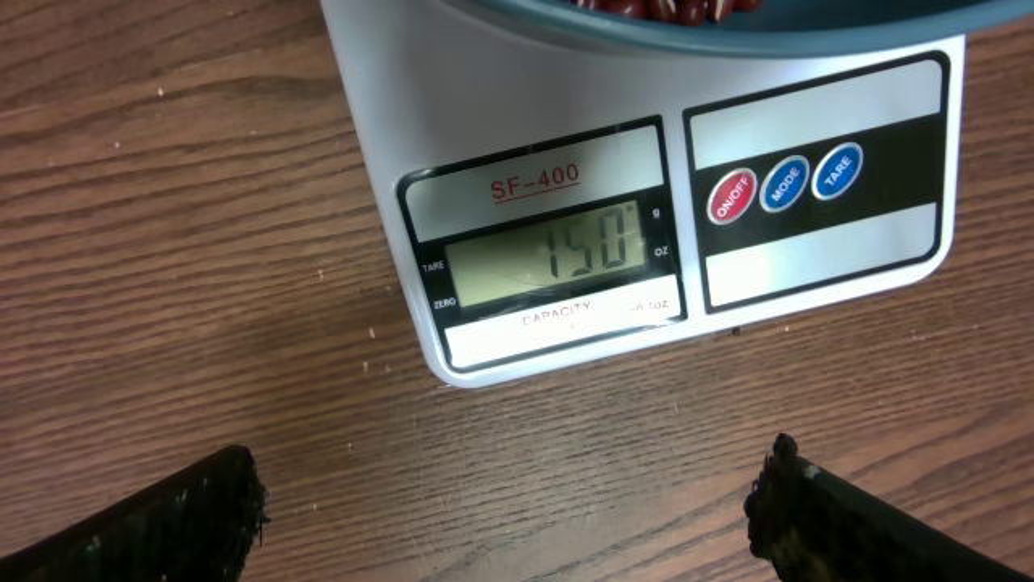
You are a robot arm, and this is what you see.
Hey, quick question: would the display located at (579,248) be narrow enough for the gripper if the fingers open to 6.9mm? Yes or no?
no

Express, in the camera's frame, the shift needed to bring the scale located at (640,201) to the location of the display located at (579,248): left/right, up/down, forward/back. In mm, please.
16 left; 12 down; 3 forward

